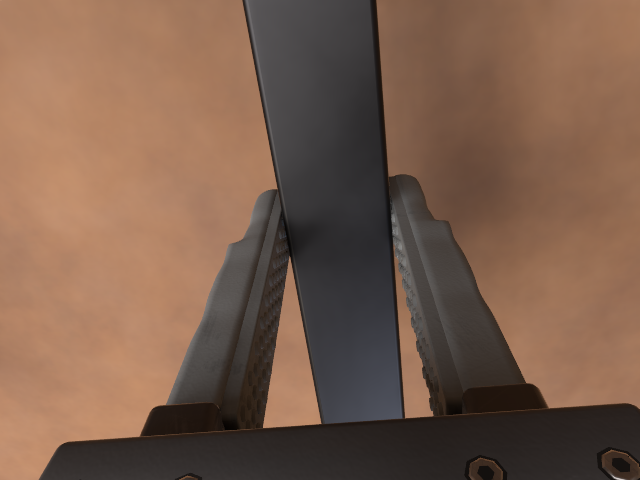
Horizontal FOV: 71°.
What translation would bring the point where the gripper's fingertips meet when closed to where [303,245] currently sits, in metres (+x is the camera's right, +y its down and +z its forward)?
(-0.012, 0.016, -0.019)

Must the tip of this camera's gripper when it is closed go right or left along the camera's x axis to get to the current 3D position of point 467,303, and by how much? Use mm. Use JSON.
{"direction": "right", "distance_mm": 24}

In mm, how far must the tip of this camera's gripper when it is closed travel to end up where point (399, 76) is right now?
87

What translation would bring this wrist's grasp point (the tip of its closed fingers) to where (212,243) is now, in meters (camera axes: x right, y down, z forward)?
(-0.071, 0.016, 0.099)

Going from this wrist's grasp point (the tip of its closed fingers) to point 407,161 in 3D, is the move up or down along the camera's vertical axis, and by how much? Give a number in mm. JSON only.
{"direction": "up", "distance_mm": 28}

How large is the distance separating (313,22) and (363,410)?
0.468 feet

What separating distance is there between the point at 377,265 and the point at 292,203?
3.6cm

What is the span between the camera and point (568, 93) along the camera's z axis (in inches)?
8.59

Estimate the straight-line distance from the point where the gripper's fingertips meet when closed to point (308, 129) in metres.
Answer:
0.04

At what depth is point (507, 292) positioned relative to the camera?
0.916ft

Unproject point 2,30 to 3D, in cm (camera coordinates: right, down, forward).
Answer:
(-14.8, -9.8, 21.0)

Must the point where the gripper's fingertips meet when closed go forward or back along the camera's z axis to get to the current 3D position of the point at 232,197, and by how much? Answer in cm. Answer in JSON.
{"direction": "forward", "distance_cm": 8.3}

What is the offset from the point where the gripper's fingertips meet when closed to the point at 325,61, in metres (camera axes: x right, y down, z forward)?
(-0.005, -0.035, -0.045)

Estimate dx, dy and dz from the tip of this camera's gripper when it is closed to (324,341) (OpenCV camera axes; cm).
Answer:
(-0.5, 5.1, -0.1)

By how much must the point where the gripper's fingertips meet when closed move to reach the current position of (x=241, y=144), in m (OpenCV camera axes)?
(-0.048, -0.036, 0.067)

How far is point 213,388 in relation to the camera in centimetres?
8.4

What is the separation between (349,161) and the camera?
0.14 m

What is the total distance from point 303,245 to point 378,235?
25mm

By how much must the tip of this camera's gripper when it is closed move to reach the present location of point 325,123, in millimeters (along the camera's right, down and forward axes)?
(-5, -20, -37)

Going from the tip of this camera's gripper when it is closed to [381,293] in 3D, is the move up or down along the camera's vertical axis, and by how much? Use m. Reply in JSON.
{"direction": "down", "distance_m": 0.032}
